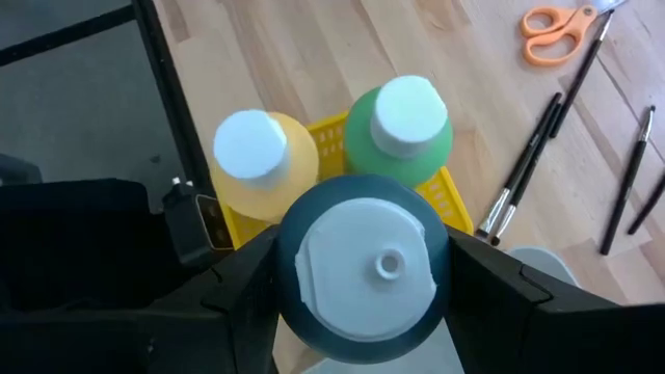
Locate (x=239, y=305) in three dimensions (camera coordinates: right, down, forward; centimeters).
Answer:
(-1.8, 2.3, 6.5)

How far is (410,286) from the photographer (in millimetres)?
72

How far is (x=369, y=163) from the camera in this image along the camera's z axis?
149mm

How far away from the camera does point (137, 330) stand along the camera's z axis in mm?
36

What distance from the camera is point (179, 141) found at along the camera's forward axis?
29.5 centimetres

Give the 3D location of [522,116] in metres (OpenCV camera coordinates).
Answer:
(0.167, -0.062, 0.296)

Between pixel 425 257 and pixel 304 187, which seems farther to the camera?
pixel 304 187

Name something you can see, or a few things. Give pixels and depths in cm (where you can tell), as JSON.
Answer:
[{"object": "grey paint bottle", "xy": [363, 264], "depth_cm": 7.3}, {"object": "yellow tray", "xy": [335, 145]}]

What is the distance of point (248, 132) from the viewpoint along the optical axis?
0.404ft

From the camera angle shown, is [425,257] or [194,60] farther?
[194,60]

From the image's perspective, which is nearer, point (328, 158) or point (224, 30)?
point (328, 158)

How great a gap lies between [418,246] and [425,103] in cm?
7.0

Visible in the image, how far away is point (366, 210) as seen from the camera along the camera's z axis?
7.4cm

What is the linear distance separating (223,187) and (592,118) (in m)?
0.319

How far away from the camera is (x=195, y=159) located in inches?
11.49

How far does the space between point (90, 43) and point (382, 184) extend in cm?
146.6

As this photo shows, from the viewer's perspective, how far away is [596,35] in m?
0.308

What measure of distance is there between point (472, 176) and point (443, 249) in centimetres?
22.2
